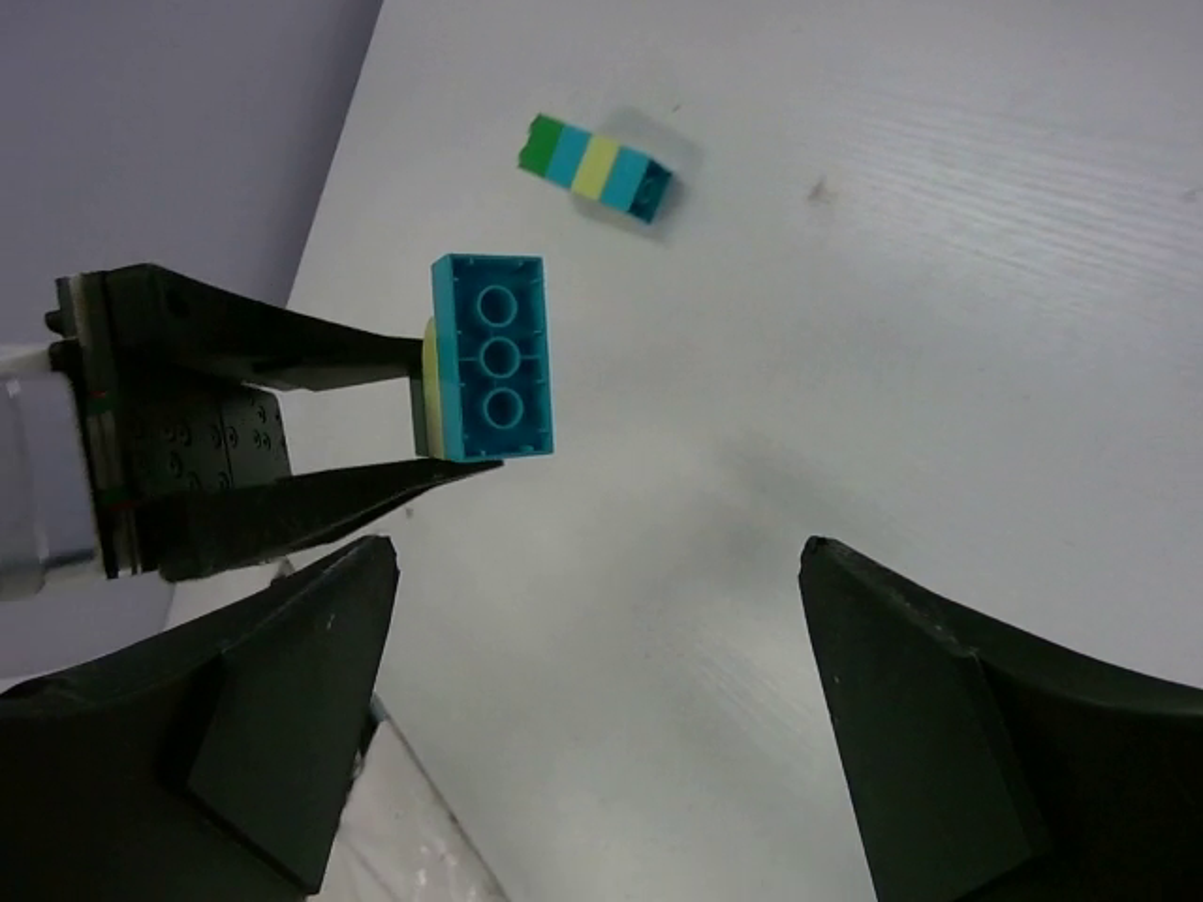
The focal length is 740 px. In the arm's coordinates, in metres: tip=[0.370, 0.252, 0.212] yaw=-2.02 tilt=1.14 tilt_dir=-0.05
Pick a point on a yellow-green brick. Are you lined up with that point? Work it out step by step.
Yellow-green brick: pixel (598, 158)
Where the gripper would land if lowered vertically: (925, 548)
Gap right in the picture ~ -0.140 m
Gap up in the picture ~ 0.206 m
Picture right, in the arm's axes = (cos(yaw), sin(yaw)) = (cos(-2.02), sin(-2.02)) = (-0.434, -0.901)
Picture up, in the arm's axes = (-sin(yaw), cos(yaw)) = (0.901, -0.434)
Move = gap right * picture right + gap up * picture up = -0.140 * (-0.434, -0.901) + 0.206 * (0.901, -0.434) = (0.246, 0.037) m
New position = tip + move = (0.370, 0.252) + (0.246, 0.037) = (0.616, 0.289) m
Length of the move = sqrt(0.246**2 + 0.037**2) = 0.249 m
Lined up (within 0.02 m)? 0.249 >= 0.02, so no
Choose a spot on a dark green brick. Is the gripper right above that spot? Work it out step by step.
Dark green brick: pixel (546, 130)
Where the gripper would land if lowered vertically: (925, 548)
Gap right in the picture ~ -0.169 m
Gap up in the picture ~ 0.229 m
Picture right, in the arm's axes = (cos(yaw), sin(yaw)) = (cos(-2.02), sin(-2.02)) = (-0.434, -0.901)
Picture up, in the arm's axes = (-sin(yaw), cos(yaw)) = (0.901, -0.434)
Move = gap right * picture right + gap up * picture up = -0.169 * (-0.434, -0.901) + 0.229 * (0.901, -0.434) = (0.280, 0.053) m
New position = tip + move = (0.370, 0.252) + (0.280, 0.053) = (0.650, 0.305) m
Length of the move = sqrt(0.280**2 + 0.053**2) = 0.285 m
Lined up (within 0.02 m)? 0.285 >= 0.02, so no
